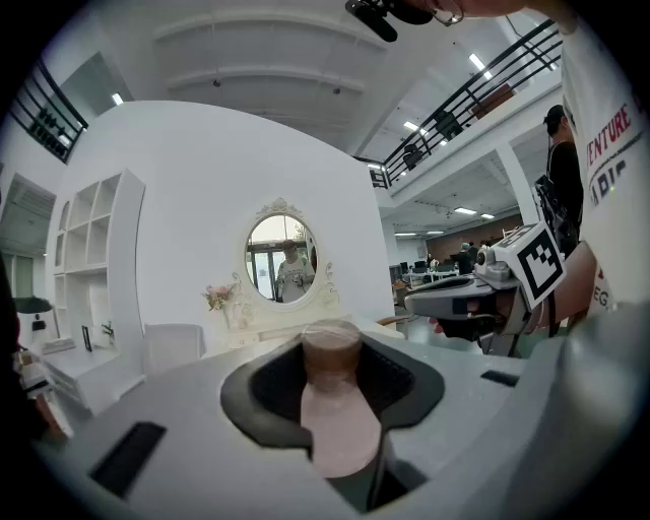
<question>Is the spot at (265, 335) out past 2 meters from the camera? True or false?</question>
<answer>false</answer>
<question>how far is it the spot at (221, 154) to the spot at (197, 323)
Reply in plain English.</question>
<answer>A string stretched from the spot at (221, 154) to the spot at (197, 323) would measure 1.19 meters.</answer>
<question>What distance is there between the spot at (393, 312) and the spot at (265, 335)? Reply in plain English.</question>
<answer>The distance of the spot at (393, 312) from the spot at (265, 335) is about 0.99 meters.</answer>
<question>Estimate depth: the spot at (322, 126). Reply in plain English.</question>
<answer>The z-distance from the camera to the spot at (322, 126) is 3.51 meters.</answer>
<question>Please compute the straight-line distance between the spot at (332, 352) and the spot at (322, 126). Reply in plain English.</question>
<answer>Going straight from the spot at (332, 352) to the spot at (322, 126) covers 5.12 meters.</answer>
